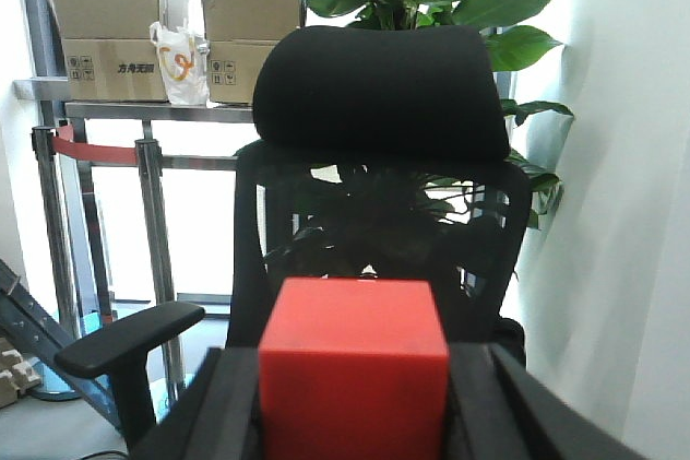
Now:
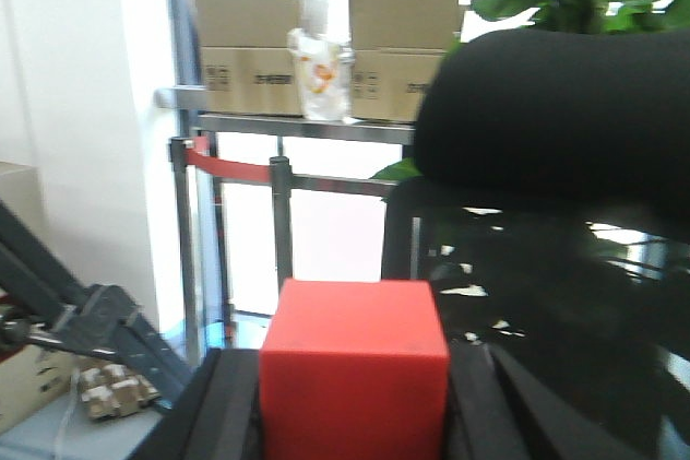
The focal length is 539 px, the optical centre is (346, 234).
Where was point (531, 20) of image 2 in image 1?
[358, 17]
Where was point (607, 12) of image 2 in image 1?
[417, 11]
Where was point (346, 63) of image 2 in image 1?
[204, 53]
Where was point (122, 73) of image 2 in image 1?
out of view
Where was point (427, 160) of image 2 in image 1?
[267, 128]
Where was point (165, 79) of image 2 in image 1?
[22, 71]
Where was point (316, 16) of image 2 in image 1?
[175, 11]
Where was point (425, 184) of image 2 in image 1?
[267, 148]
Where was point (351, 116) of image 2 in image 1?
[211, 100]
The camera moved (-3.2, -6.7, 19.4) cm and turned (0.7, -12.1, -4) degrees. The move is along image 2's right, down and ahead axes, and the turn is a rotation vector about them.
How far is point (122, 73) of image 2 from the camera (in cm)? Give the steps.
In image 1: out of view, so can't triangulate
Estimated depth ≈ 163.3 cm
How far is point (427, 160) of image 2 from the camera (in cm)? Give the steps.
In image 1: (267, 128)
Lens distortion: small
Without the rotation = (267, 128) rotated by (-0.7, 12.1, 4) degrees = (389, 134)
Disparity in x = 389 - 427 = -38 px
Pixels from centre = 389 - 346 = 43 px
Depth = (focal length · move right - pixels from centre · move ahead) / disparity = (539 · (-3.2) - 43 · 19.4) / (-38) = (-1724.8 - 834.2) / (-38) = -2559 / (-38) = 67.3 cm
